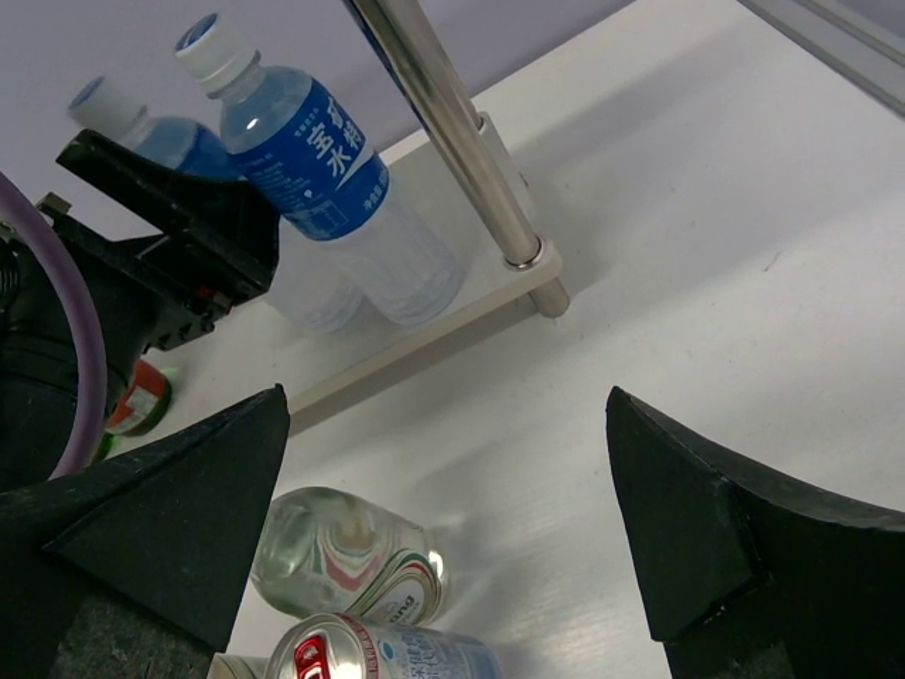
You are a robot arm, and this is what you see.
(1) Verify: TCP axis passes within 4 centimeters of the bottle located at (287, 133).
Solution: No
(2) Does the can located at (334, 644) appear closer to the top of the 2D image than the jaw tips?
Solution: No
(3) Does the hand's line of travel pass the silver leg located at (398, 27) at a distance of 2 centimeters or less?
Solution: No
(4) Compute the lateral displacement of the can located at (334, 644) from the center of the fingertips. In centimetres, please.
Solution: left by 4.6
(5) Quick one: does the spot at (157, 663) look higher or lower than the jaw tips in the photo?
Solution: Lower
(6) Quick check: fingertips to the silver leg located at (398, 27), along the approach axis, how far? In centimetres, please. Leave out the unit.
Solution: 17.7
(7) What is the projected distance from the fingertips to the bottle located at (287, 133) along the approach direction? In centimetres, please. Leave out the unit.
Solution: 16.2
